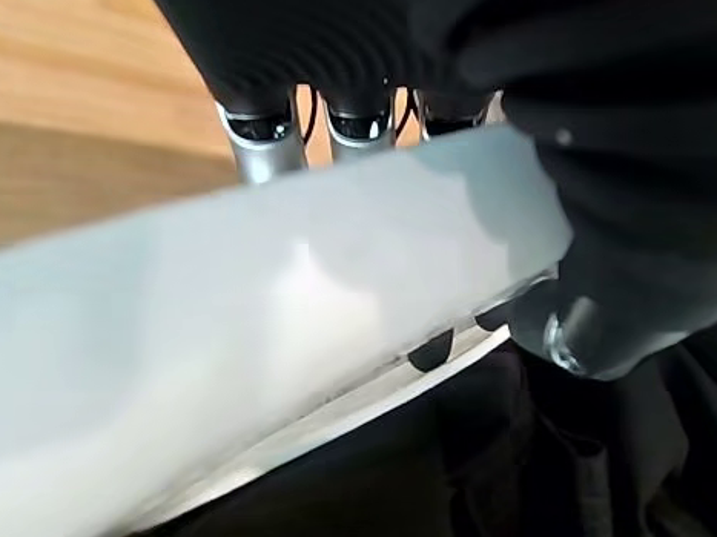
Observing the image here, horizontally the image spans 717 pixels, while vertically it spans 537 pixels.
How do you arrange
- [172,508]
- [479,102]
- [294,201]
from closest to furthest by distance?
[294,201], [479,102], [172,508]

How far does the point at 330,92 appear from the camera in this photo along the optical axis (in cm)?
7.9

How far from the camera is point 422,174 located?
0.252 feet

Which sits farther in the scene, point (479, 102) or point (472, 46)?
point (479, 102)

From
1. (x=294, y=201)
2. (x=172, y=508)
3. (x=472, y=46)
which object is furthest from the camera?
(x=172, y=508)

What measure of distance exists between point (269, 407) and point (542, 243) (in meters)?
0.05

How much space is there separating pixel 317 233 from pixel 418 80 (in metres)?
0.03

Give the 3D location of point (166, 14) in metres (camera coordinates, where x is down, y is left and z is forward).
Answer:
(-0.034, 0.025, 0.071)

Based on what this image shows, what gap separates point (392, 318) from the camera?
7.6 centimetres

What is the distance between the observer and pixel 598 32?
4.3cm

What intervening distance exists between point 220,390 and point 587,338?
0.07 metres

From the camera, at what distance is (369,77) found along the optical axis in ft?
0.23

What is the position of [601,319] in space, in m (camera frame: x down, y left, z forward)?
(0.009, -0.044, 0.082)

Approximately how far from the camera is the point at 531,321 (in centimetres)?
10.3

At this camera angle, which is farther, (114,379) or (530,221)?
(530,221)

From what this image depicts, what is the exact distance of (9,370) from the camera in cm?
6.0

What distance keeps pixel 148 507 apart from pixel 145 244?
37mm

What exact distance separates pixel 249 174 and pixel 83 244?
69mm

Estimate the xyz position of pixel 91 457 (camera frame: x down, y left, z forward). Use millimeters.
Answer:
(24, 33, 63)

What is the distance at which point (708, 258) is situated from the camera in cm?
5.8

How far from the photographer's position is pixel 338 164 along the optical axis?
75 mm

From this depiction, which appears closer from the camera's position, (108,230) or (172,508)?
(108,230)

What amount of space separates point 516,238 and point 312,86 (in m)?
0.04
